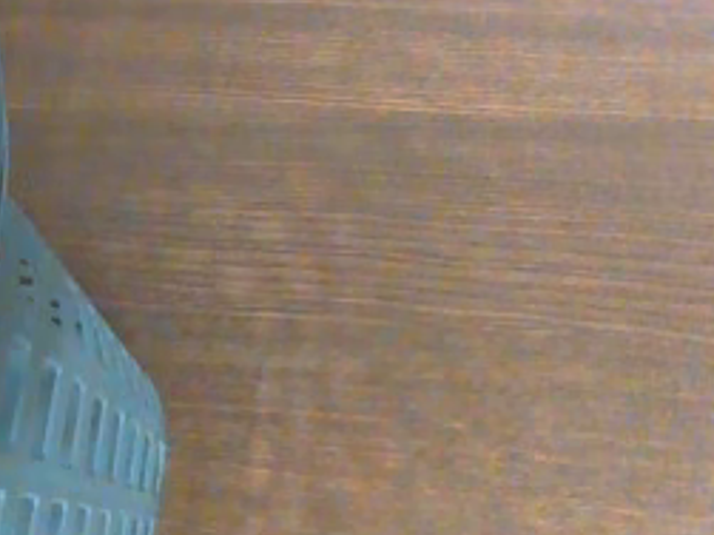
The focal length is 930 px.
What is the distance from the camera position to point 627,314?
0.418 m

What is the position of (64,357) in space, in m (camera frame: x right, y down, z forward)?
(-0.080, 0.024, 0.246)

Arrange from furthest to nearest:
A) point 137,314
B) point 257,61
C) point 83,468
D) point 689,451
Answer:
1. point 257,61
2. point 137,314
3. point 689,451
4. point 83,468

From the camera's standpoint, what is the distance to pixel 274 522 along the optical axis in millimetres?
403

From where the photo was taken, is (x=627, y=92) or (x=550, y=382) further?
(x=627, y=92)

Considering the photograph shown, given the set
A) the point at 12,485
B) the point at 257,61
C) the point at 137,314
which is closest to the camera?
the point at 12,485

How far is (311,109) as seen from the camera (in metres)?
0.469

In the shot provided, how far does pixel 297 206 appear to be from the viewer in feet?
1.485

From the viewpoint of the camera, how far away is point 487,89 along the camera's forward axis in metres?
0.461

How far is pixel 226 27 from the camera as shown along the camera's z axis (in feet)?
1.610

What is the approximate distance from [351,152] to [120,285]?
5.13 inches

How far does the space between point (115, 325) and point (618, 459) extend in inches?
9.41

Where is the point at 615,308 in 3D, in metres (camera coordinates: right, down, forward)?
(0.113, 0.019, 0.419)

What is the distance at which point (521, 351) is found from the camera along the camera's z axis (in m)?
0.417

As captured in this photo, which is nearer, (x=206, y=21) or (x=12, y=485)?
(x=12, y=485)

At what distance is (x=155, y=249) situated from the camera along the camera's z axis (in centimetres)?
45.3

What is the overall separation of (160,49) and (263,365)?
7.16 inches

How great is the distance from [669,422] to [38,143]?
33.7 centimetres

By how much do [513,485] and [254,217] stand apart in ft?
0.574

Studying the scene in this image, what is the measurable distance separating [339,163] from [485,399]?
0.134 metres

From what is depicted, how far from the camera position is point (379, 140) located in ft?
1.506

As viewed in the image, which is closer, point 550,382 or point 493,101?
point 550,382

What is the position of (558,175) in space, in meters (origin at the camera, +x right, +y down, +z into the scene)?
(0.092, -0.041, 0.443)
